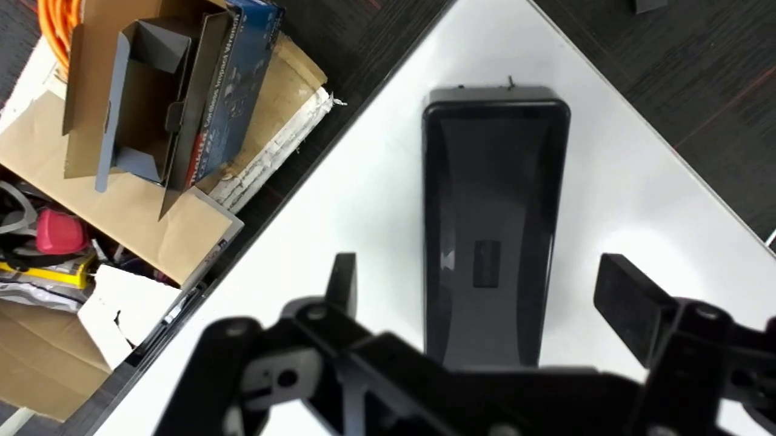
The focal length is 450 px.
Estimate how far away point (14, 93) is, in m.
1.063
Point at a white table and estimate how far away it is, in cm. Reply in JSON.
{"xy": [369, 200], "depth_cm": 18.7}
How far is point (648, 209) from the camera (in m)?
0.179
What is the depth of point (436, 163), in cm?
15.5
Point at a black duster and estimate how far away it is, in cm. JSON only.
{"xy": [491, 200], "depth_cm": 15.8}
